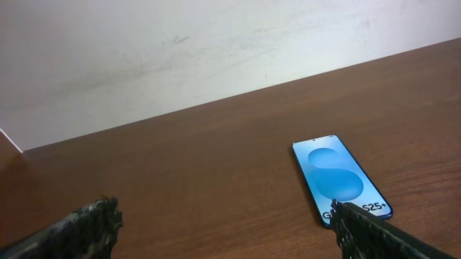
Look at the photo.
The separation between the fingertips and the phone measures 253 millimetres.
